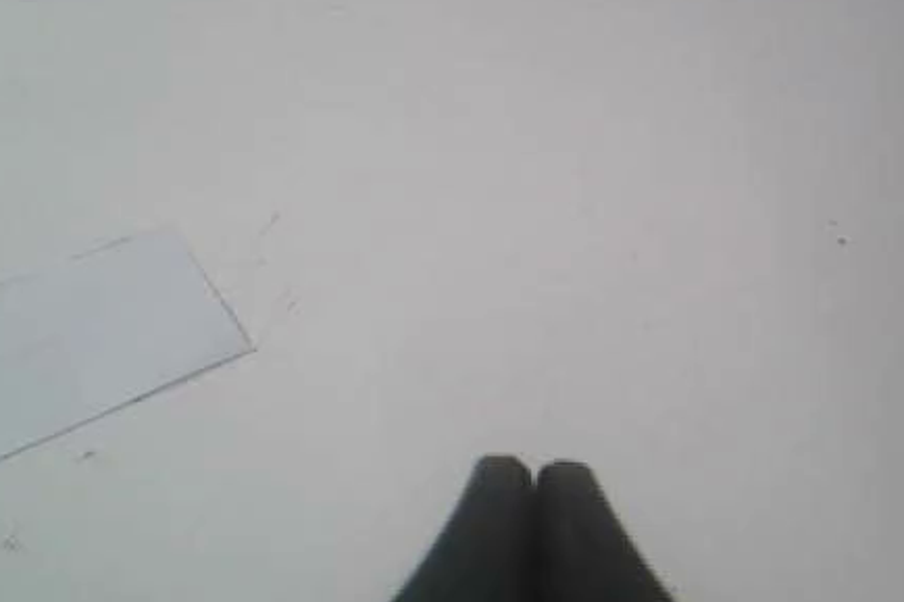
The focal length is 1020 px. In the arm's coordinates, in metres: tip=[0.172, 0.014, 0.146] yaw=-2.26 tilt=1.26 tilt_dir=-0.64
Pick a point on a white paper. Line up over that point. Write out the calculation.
White paper: pixel (51, 350)
Spot straight below the gripper: below the image
Offset right in the image ≈ -0.213 m
Offset up in the image ≈ 0.227 m
Image right, in the arm's axes = (cos(yaw), sin(yaw)) = (cos(-2.26), sin(-2.26)) = (-0.636, -0.772)
Image up, in the arm's axes = (-sin(yaw), cos(yaw)) = (0.772, -0.636)
Move = offset right × image right + offset up × image up = -0.213 × (-0.636, -0.772) + 0.227 × (0.772, -0.636) = (0.311, 0.020) m
Target = tip + move = (0.172, 0.014) + (0.311, 0.020) = (0.483, 0.034) m
Length of the move = √(0.311² + 0.020²) = 0.312 m
Lined up to begin with (within 0.02 m)? 0.312 ≥ 0.02, so no
